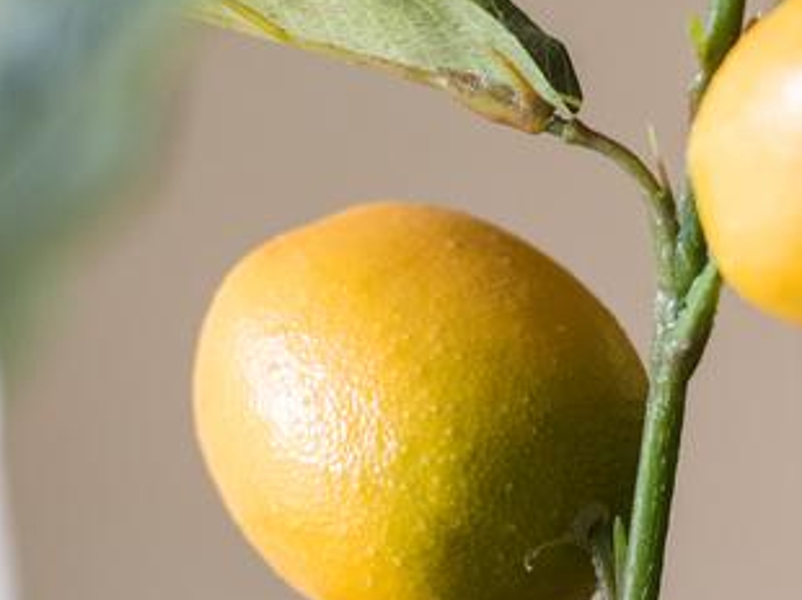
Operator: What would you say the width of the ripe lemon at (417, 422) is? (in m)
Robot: ~0.045m.
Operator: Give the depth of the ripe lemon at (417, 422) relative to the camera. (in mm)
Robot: ~363mm.
